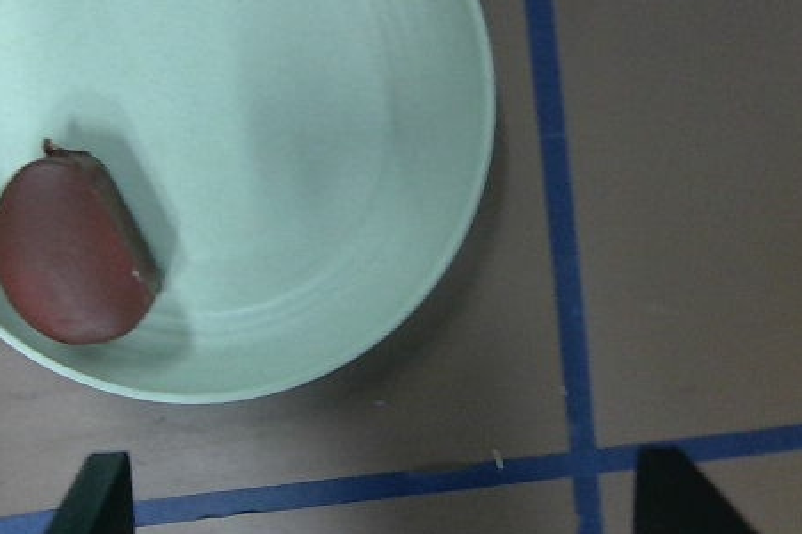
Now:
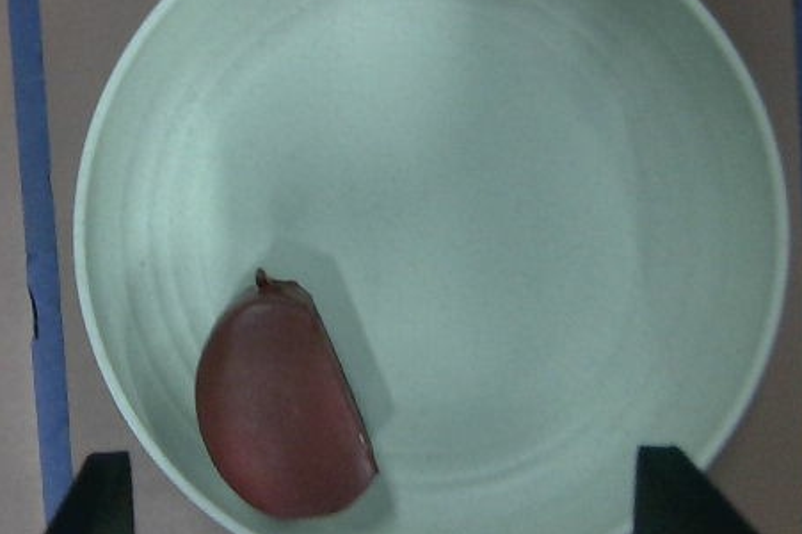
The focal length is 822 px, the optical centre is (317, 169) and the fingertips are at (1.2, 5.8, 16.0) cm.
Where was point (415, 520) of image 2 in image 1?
[209, 348]
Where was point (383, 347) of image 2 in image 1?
[173, 206]
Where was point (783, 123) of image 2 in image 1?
out of view
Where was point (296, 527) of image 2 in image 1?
[98, 357]
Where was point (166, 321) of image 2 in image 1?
out of view
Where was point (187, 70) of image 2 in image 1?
out of view
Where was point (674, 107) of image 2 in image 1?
out of view
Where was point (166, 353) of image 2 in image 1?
out of view
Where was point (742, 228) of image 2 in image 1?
[461, 76]
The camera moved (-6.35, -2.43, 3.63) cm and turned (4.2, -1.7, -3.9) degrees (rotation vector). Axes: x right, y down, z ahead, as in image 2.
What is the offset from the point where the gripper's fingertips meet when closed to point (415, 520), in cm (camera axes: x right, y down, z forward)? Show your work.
In image 1: (209, 348)
Lens distortion: small
Without the rotation = (209, 348) rotated by (-4.2, 1.7, 3.9) degrees = (218, 404)
Disparity in x = 218 - 415 = -197 px
Pixels from centre = 218 - 317 = -99 px
Depth = (focal length × move right - pixels from centre × move ahead) / disparity = (822 × (-6.35) - (-99) × 3.63) / (-197) = (-5219.7 - (-359.37)) / (-197) = -4860.33 / (-197) = 24.7 cm
Right of the camera = (x - centre x) × depth / focal length = (415 - 317) × 24.7 / 822 = 2.9 cm
Down from the camera = (y - centre y) × depth / focal length = (520 - 169) × 24.7 / 822 = 10.5 cm
Offset = (right, down, depth) - fingertips = (2.9, 10.5, 24.7) - (1.2, 5.8, 16.0) = (1.7, 4.7, 8.7) cm
Would closing now pinch that exact spot? no
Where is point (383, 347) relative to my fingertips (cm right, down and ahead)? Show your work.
In image 1: (173, 206)
Lens distortion: small
Without the rotation = (173, 206) rotated by (-4.2, 1.7, 3.9) degrees = (193, 257)
Disparity in x = 193 - 383 = -190 px
Pixels from centre = 193 - 317 = -124 px
Depth = (focal length × move right - pixels from centre × move ahead) / disparity = (822 × (-6.35) - (-124) × 3.63) / (-190) = (-5219.7 - (-450.12)) / (-190) = -4769.58 / (-190) = 25.1 cm
Right of the camera = (x - centre x) × depth / focal length = (383 - 317) × 25.1 / 822 = 2.0 cm
Down from the camera = (y - centre y) × depth / focal length = (347 - 169) × 25.1 / 822 = 5.4 cm
Offset = (right, down, depth) - fingertips = (2.0, 5.4, 25.1) - (1.2, 5.8, 16.0) = (0.8, -0.4, 9.1) cm
Would closing now pinch that exact spot? no
